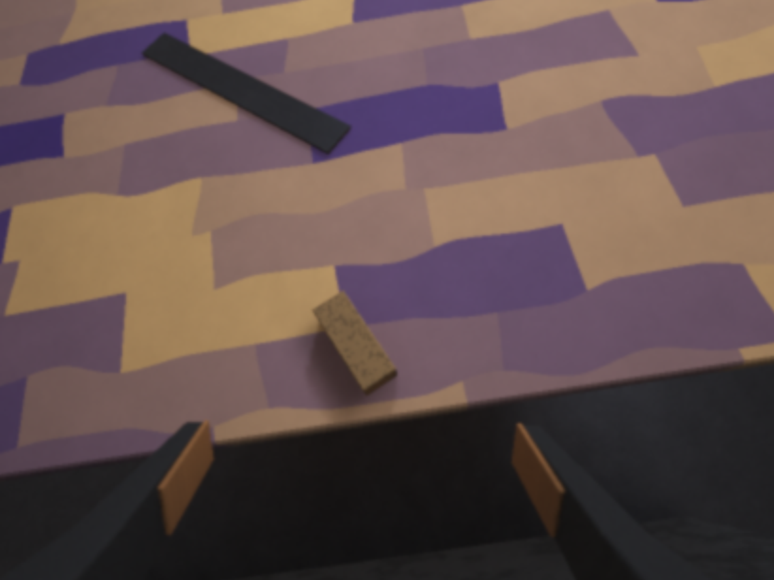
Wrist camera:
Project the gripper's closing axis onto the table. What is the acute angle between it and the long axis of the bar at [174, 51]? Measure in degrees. 35
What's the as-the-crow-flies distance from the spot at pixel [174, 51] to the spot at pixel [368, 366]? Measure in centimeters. 35.6
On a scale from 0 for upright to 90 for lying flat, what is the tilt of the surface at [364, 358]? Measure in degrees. 90
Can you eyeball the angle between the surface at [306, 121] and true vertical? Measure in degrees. 90
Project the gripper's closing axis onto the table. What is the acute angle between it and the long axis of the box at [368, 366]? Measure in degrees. 57
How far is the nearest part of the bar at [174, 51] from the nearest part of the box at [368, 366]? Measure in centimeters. 12.8
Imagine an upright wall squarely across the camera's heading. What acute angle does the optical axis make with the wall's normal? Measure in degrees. 67
